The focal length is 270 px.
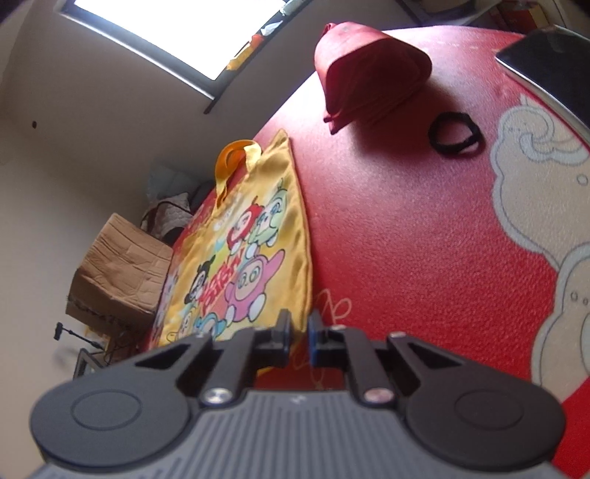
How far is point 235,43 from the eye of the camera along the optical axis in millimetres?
1180

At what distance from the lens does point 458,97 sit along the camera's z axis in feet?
0.525

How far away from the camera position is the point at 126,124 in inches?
50.15

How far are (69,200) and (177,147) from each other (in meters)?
0.759

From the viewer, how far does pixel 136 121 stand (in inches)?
50.41

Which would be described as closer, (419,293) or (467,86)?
(419,293)

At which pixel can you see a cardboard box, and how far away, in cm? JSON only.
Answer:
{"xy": [118, 268], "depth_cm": 63.8}

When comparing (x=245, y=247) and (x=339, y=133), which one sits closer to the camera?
(x=339, y=133)

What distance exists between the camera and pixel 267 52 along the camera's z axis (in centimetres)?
114.0

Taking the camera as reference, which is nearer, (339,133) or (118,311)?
(339,133)

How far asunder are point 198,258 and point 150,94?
1.304m

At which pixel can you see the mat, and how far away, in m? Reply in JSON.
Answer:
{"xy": [405, 240], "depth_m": 0.150}

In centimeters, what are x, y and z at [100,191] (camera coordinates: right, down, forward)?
(-127.0, -39.1, 140.9)

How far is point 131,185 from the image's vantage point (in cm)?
151.3

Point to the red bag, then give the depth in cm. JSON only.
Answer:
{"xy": [368, 74], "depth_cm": 19.4}

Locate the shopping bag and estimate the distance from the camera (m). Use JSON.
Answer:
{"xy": [236, 258], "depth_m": 0.346}

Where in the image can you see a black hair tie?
(455,134)

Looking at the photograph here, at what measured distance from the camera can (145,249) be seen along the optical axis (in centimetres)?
76.4

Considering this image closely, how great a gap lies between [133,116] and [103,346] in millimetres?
1262

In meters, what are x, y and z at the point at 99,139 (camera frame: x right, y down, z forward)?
(-1.246, -0.709, 1.283)

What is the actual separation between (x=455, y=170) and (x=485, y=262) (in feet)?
0.218

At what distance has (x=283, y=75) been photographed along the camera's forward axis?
4.034ft
